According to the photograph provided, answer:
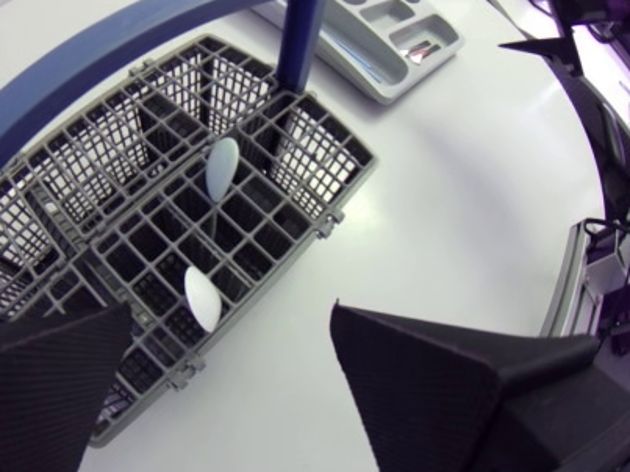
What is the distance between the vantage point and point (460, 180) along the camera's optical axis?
39.4 cm

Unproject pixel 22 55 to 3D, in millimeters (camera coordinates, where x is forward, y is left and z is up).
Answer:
(284, 347, 229)

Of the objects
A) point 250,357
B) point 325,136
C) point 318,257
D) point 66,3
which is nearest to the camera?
point 325,136

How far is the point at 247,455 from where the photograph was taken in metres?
0.23

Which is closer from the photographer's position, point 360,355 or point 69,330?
point 69,330

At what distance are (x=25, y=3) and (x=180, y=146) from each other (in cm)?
48.6

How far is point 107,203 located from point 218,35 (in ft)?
1.05

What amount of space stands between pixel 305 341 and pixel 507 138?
418mm

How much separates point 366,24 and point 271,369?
0.40 m

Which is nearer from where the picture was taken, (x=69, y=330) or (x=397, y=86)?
(x=69, y=330)

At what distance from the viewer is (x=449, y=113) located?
436 millimetres

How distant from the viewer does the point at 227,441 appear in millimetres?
232

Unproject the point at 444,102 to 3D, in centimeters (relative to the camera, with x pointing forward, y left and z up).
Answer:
(44.1, -18.6, 17.6)

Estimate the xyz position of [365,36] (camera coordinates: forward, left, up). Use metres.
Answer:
(0.401, -0.076, 0.250)

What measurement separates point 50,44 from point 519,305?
2.128 feet

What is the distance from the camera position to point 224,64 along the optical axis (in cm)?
20.0

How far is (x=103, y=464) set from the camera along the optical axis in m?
0.19

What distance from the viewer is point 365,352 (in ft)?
0.31

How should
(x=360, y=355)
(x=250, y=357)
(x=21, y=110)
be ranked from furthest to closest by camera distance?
(x=250, y=357), (x=360, y=355), (x=21, y=110)

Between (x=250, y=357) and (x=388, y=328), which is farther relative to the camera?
(x=250, y=357)

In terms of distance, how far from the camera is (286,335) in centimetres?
27.4

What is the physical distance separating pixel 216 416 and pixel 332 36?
447 mm

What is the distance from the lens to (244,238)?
0.17 meters
